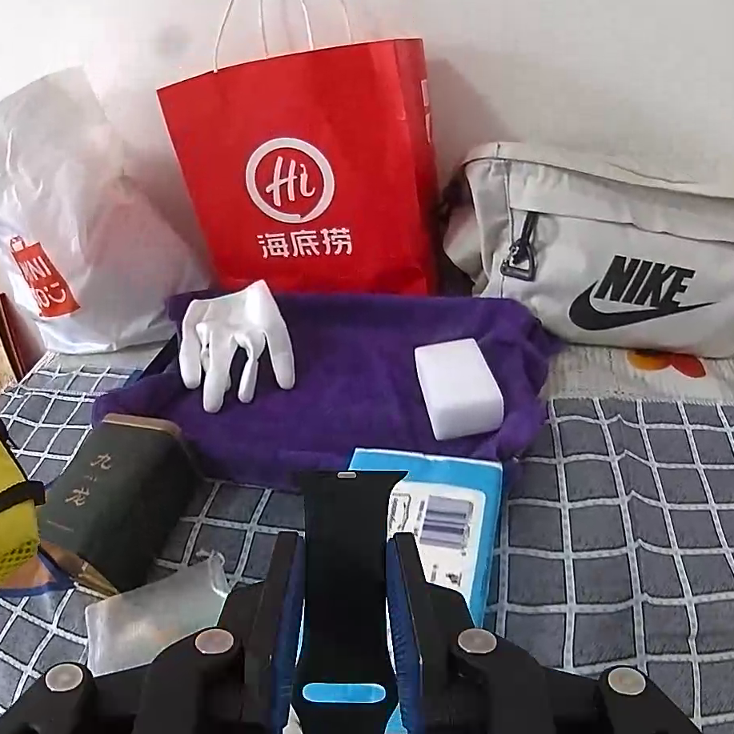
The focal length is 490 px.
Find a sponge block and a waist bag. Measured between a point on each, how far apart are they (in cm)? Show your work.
Sponge block: at (457, 384), depth ≈ 34.4 cm
Waist bag: at (617, 258), depth ≈ 35.8 cm
Offset in the image plane ≈ 19.0 cm
Depth offset = 35.8 − 34.4 = 1.4 cm
Total distance = √(offset in the image plane² + depth offset²) = √(19.0² + 1.4²) = 19.1 cm
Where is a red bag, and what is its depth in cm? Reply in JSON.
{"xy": [306, 156], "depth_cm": 38.6}
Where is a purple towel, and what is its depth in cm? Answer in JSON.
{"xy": [355, 395], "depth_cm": 41.0}
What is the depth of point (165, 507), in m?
0.332
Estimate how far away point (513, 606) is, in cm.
26.4
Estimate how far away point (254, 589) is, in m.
0.096
